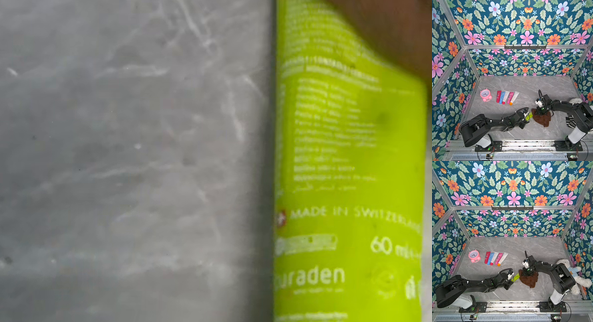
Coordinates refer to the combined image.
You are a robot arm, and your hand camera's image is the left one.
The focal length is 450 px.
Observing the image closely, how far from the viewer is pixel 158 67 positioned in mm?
124

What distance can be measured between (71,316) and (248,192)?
45mm

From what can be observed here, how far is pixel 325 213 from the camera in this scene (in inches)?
3.55

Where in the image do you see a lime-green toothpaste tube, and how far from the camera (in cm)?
(349,216), 8.9 cm

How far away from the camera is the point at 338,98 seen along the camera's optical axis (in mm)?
96

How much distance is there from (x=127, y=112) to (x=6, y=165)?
2.7cm

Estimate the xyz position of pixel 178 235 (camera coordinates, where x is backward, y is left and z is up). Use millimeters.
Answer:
(-111, 7, -17)

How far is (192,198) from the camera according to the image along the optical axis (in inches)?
4.46

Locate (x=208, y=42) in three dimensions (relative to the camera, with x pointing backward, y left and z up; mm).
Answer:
(-125, 0, 28)

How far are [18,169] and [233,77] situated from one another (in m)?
0.052

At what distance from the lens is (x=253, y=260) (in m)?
0.108

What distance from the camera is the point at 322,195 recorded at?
9.1 centimetres

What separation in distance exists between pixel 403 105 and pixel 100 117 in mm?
72

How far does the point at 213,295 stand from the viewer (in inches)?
4.18

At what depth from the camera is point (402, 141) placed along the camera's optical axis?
9.4 cm

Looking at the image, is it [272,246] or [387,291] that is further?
[272,246]
